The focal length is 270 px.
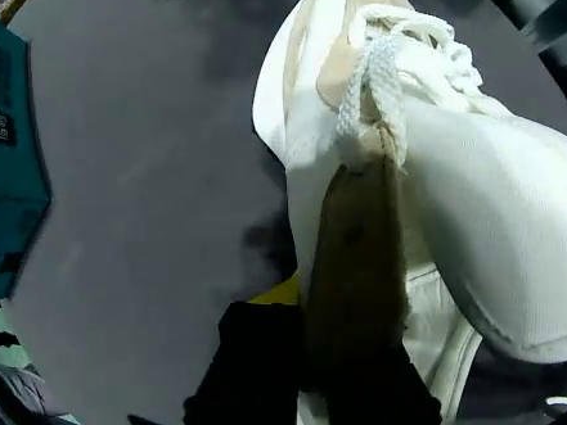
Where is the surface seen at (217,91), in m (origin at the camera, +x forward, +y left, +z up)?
(0.229, 0.064, 0.109)

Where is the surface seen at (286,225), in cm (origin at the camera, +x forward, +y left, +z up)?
(22.7, -0.2, -1.1)

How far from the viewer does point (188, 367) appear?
9.55 inches

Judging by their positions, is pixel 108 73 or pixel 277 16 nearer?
pixel 277 16

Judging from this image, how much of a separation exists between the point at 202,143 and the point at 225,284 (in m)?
0.126

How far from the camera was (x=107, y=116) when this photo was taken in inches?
9.56

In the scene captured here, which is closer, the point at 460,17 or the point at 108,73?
the point at 460,17

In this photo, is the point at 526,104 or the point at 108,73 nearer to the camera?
the point at 526,104

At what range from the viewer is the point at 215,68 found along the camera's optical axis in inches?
9.02

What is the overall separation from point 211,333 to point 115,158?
19.7cm

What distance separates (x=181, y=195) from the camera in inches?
9.27

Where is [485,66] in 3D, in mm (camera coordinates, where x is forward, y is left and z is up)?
(199, -213, 153)

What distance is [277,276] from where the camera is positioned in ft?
0.753

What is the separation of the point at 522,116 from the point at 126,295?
1.542 feet

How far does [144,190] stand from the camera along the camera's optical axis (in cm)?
23.9

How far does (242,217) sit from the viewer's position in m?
0.230

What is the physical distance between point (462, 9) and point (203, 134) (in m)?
0.323

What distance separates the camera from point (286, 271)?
0.750 feet

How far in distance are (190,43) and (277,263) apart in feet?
0.770

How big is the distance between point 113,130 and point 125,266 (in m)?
0.141

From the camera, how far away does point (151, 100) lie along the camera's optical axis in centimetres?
23.7
